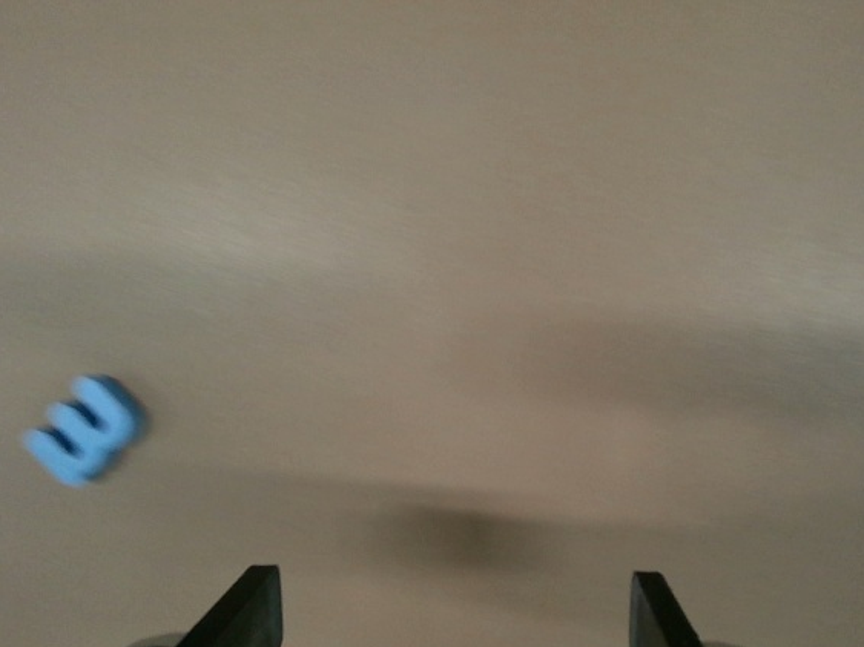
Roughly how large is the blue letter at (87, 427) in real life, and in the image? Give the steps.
True span ~ 3.8 cm
Endpoints: (47, 468), (125, 390)
Apparent span = sqrt((125 - 47)**2 + (468 - 390)**2) = 110 px
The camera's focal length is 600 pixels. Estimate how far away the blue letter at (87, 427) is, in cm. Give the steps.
Depth = focal length * true span / apparent span = 600 * 3.8 / 110 = 20.7 cm
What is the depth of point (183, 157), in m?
0.201
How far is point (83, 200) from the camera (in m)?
0.204
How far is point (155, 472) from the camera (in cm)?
21.4
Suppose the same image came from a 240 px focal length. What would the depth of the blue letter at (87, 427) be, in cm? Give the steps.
Depth = focal length * true span / apparent span = 240 * 3.8 / 110 = 8.3 cm
